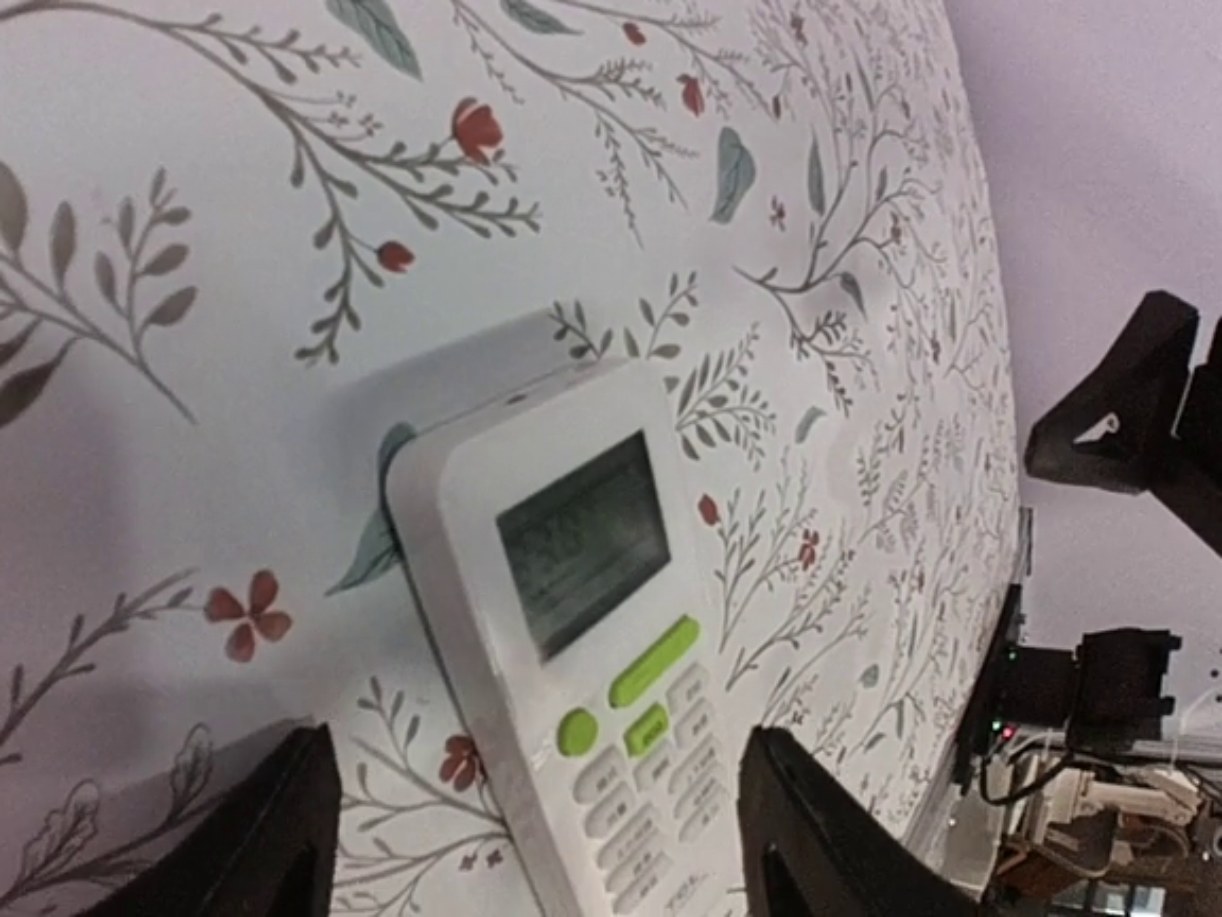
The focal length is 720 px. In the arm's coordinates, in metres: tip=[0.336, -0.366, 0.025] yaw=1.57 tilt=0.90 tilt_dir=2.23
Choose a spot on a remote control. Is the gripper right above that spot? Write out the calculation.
Remote control: pixel (563, 599)
Where the gripper would land: (429, 721)
Gap right in the picture ≈ 0.016 m
Gap up in the picture ≈ 0.022 m
Picture right, in the arm's axes = (cos(yaw), sin(yaw)) = (cos(1.57), sin(1.57)) = (0.001, 1.000)
Picture up, in the arm's axes = (-sin(yaw), cos(yaw)) = (-1.000, 0.001)
Move = gap right × picture right + gap up × picture up = 0.016 × (0.001, 1.000) + 0.022 × (-1.000, 0.001) = (-0.022, 0.016) m
Goal = tip + move = (0.336, -0.366) + (-0.022, 0.016) = (0.314, -0.350) m
Distance to move = √((-0.022)² + 0.016²) = 0.027 m
Lined up (within 0.02 m)? 0.027 ≥ 0.02, so no
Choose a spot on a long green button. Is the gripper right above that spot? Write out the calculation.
Long green button: pixel (654, 656)
Where the gripper would land: (429, 721)
Gap right in the picture ≈ 0.039 m
Gap up in the picture ≈ 0.007 m
Picture right, in the arm's axes = (cos(yaw), sin(yaw)) = (cos(1.57), sin(1.57)) = (0.001, 1.000)
Picture up, in the arm's axes = (-sin(yaw), cos(yaw)) = (-1.000, 0.001)
Move = gap right × picture right + gap up × picture up = 0.039 × (0.001, 1.000) + 0.007 × (-1.000, 0.001) = (-0.007, 0.039) m
Goal = tip + move = (0.336, -0.366) + (-0.007, 0.039) = (0.329, -0.327) m
Distance to move = √((-0.007)² + 0.039²) = 0.040 m
Lined up (within 0.02 m)? 0.040 ≥ 0.02, so no
